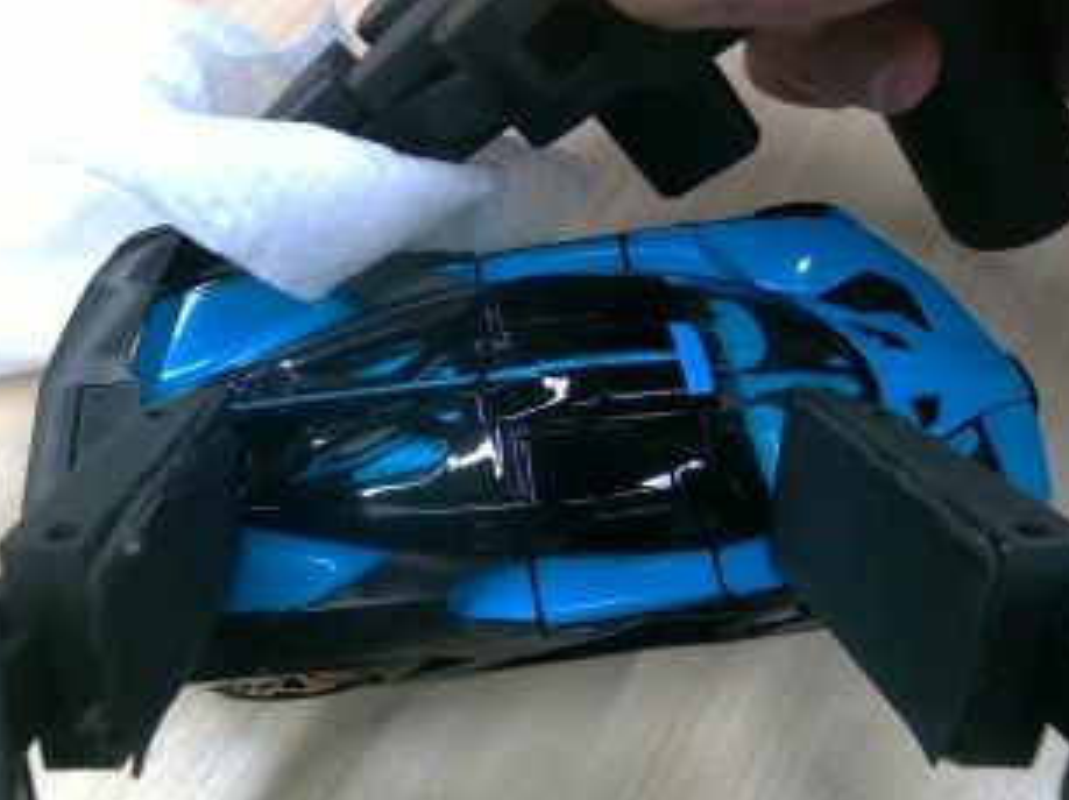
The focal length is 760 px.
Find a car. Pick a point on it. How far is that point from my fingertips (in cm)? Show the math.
Where the fingertips would meet: pixel (498, 438), depth ~ 11.4 cm
Car: pixel (511, 410), depth ~ 9.7 cm
Forward = object depth - fingertip depth = 9.7 - 11.4 = -1.7 cm
Right of the fingertips ~ 0.0 cm
Down from the fingertips ~ -0.5 cm
Straight-line distance = sqrt(forward**2 + right**2 + down**2) = sqrt((-1.7)**2 + 0.0**2 + (-0.5)**2) = 1.8 cm
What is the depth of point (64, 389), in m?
0.10
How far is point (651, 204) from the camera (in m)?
0.17
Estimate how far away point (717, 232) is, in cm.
12.7
